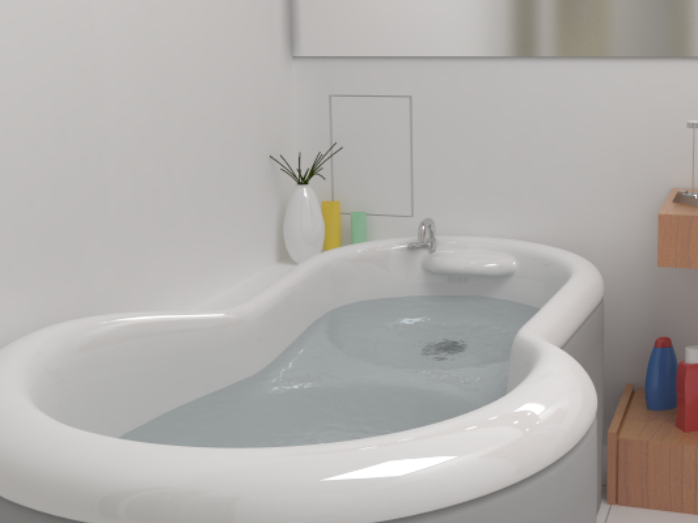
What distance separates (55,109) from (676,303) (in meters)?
1.66

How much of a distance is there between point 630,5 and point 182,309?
52.2 inches

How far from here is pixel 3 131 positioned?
2040 millimetres

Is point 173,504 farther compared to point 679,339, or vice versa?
point 679,339

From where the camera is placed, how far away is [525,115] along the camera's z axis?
119 inches

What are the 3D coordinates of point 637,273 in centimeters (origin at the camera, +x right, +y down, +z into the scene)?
(75, 3, 300)

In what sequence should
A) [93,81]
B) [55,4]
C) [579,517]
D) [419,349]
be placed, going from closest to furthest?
[579,517] → [55,4] → [93,81] → [419,349]

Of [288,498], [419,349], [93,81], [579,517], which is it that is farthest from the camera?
[419,349]

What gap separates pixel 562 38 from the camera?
2922mm

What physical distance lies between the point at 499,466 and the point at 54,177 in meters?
1.10

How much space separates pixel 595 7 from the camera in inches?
113

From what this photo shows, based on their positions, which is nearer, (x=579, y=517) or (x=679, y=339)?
(x=579, y=517)

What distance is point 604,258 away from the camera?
3023 millimetres

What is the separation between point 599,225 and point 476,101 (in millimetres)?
459

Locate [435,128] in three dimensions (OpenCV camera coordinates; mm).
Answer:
(233, -358, 3106)

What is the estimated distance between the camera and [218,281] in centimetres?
286

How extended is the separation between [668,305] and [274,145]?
1.12m

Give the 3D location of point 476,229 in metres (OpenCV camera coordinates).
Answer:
(0.34, -0.09, 3.13)

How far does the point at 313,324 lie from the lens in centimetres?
276

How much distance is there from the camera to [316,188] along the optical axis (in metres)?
3.27

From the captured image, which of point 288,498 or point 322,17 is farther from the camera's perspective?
point 322,17

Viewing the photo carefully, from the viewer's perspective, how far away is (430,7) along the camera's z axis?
9.93 ft

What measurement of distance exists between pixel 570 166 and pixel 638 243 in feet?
0.87
